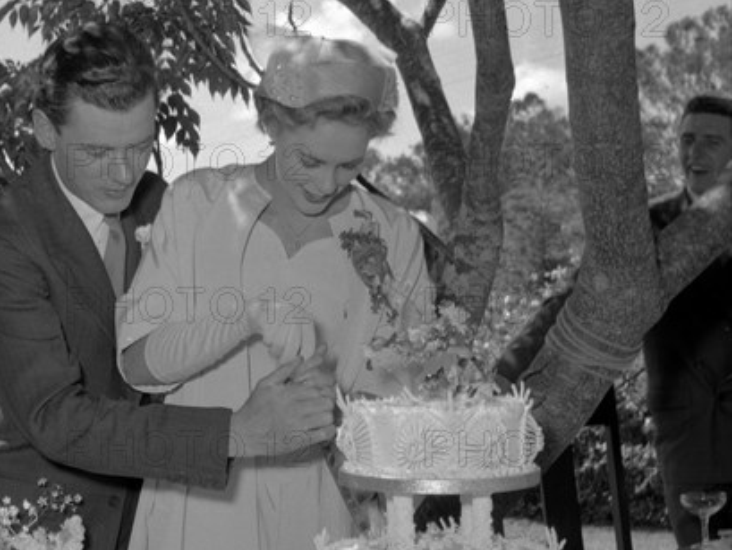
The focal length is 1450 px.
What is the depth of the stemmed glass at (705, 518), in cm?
435.9
